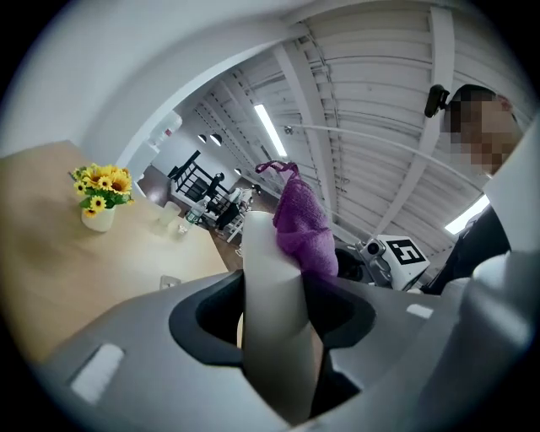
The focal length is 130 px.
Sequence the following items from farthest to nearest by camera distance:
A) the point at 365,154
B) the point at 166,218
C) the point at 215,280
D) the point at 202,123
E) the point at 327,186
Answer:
the point at 202,123, the point at 327,186, the point at 365,154, the point at 166,218, the point at 215,280

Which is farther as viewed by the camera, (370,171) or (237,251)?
(237,251)

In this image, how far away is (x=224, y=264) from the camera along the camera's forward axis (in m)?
0.657

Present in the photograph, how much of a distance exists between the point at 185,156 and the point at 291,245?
6114 millimetres

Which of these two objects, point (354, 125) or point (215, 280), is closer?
point (215, 280)

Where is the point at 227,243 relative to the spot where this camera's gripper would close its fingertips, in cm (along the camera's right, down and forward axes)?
(-114.6, 75.5, 303.6)

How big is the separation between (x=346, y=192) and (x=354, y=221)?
1429 mm

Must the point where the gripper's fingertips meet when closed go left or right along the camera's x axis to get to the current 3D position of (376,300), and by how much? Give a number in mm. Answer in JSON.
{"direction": "right", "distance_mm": 41}

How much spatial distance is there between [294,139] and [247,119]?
1387mm

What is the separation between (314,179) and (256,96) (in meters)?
2.752

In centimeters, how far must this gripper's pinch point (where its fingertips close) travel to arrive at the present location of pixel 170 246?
53.7

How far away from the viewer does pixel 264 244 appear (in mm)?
100

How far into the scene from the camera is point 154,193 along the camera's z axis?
2059mm

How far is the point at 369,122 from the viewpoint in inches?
51.34

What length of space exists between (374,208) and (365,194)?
1.642 feet

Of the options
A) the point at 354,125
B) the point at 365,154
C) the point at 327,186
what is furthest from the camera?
the point at 327,186

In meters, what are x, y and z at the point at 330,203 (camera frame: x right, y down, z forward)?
(1.796, -0.262, 3.652)

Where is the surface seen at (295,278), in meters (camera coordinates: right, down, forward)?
(0.018, 0.049, 0.088)

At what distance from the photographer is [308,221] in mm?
96

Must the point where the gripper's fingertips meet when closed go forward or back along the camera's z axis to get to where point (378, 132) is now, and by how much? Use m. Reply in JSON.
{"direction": "forward", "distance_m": 1.201}

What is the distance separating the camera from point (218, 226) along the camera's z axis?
323.2 cm

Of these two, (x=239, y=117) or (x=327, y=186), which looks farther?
(x=239, y=117)

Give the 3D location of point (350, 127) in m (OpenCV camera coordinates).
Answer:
(1.255, -1.341, 1.597)

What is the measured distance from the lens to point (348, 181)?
8.876 feet

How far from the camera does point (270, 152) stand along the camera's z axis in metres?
3.907

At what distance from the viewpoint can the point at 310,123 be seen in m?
1.722

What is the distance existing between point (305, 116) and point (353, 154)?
1.124 metres
